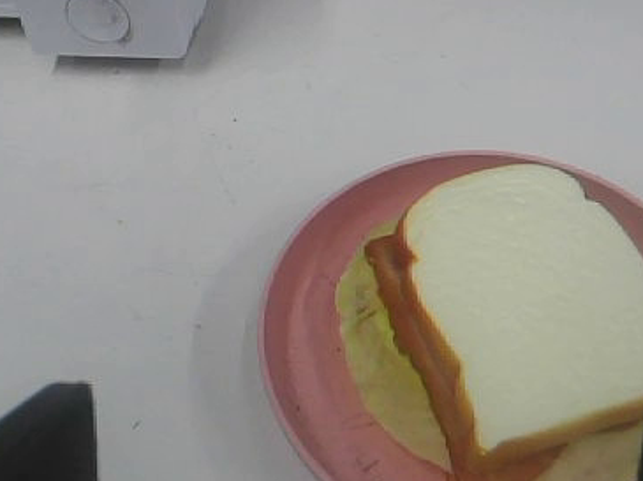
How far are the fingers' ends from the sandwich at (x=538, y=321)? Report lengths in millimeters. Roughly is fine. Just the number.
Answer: 251
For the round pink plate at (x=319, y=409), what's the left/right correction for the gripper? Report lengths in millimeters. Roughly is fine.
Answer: left: 17
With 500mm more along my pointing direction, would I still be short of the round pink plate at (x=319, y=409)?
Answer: no
